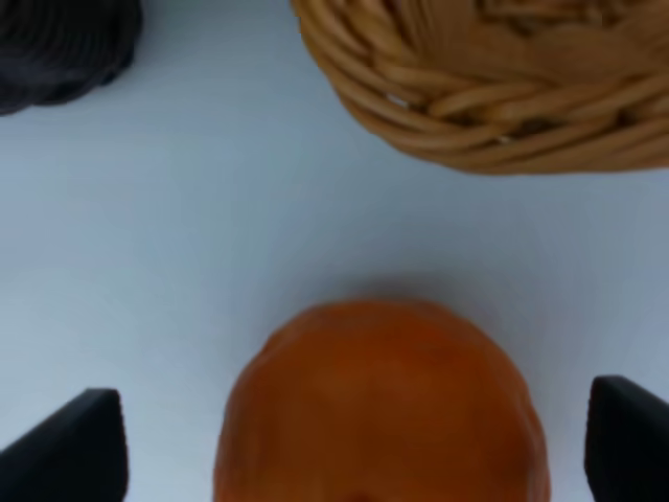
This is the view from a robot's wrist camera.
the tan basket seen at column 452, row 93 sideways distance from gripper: right 1.7 cm
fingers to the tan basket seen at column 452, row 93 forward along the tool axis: 1.8 cm
